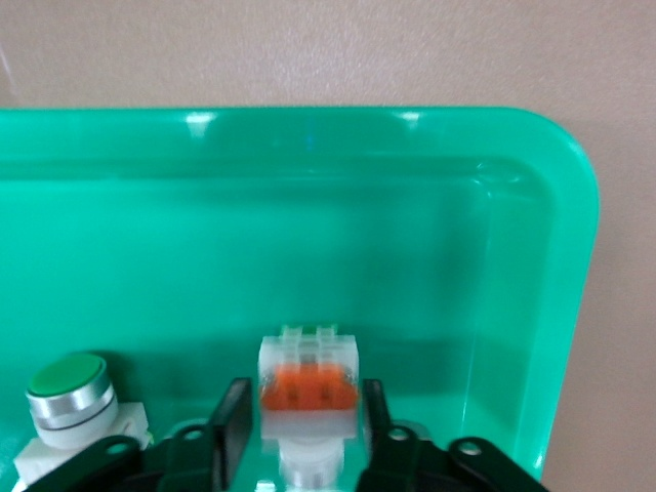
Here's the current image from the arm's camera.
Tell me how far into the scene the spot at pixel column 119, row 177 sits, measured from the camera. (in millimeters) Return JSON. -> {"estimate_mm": 144}
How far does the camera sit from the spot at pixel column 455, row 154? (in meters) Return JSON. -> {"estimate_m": 0.118}
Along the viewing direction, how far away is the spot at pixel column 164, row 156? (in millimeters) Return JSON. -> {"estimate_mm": 116}
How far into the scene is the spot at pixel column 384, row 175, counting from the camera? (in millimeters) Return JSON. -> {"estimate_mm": 147}
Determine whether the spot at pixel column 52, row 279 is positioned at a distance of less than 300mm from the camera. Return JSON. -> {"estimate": true}
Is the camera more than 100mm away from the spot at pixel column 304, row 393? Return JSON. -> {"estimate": true}
